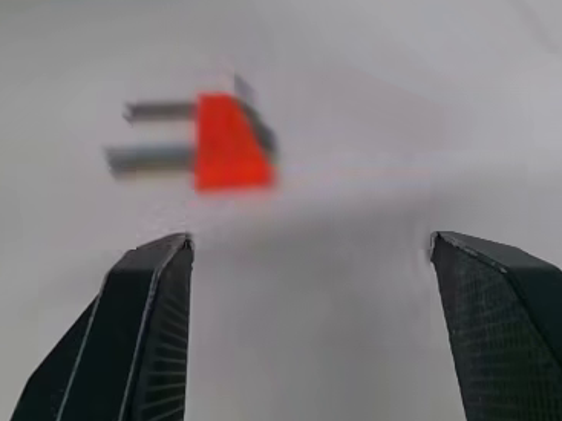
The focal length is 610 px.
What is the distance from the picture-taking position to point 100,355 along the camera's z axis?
0.065m

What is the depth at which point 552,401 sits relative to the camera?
6.6cm

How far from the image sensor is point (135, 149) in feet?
0.913

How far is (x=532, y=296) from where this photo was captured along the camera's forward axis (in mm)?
74

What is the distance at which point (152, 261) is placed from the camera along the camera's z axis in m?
0.081

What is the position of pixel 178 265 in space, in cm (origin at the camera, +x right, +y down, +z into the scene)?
(-1.5, 0.8, 8.8)

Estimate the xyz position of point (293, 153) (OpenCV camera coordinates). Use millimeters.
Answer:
(5, -27, 293)

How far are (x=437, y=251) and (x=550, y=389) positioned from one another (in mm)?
41

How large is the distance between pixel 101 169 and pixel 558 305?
0.228m

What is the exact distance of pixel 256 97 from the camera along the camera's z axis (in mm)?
312

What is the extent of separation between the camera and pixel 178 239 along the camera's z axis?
97 mm

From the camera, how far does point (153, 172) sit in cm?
27.2

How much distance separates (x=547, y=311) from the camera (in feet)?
0.236

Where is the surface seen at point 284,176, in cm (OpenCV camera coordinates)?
(0.1, -1.5, 28.2)
